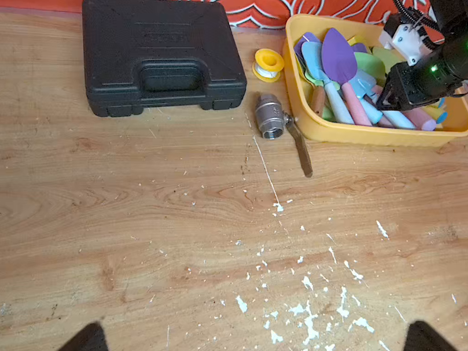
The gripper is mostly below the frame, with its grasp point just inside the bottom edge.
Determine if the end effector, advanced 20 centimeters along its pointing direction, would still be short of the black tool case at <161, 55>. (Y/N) Y.
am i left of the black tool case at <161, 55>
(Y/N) N.
